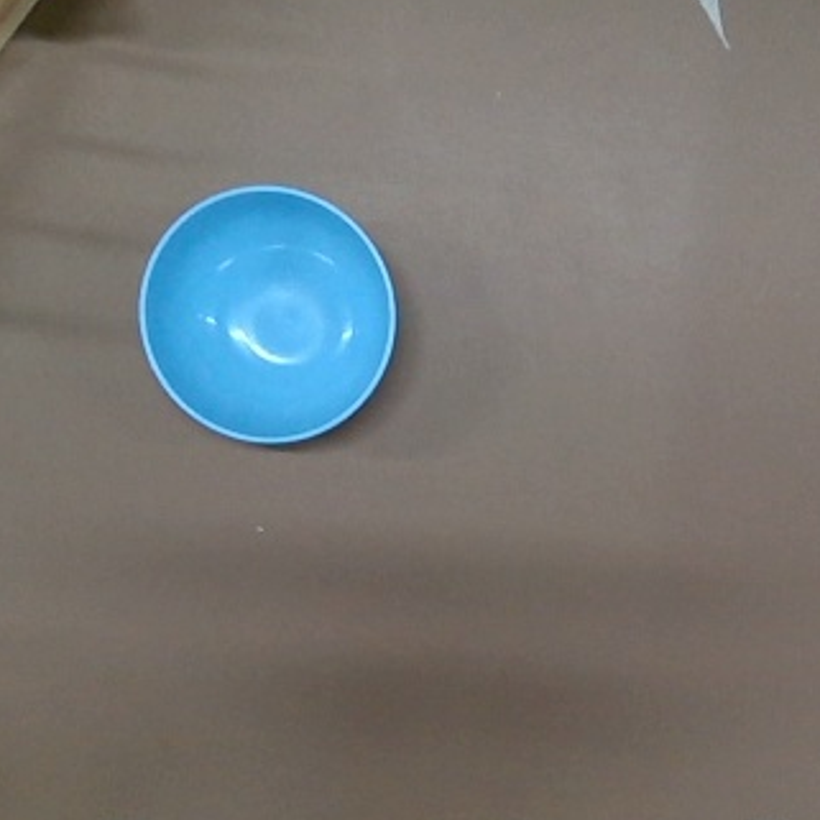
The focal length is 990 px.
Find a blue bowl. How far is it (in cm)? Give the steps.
Position in the image: (264, 305)
Edge pixels: (266, 187), (266, 443)
Size in the image = 443 − 187 = 256 px
Physical size ≈ 13.6 cm
Distance = focal length × physical size ÷ size in the image = 990 × 13.6 ÷ 256 = 52.6 cm
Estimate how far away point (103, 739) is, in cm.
59.4
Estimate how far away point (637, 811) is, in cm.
60.9
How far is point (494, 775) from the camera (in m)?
0.60
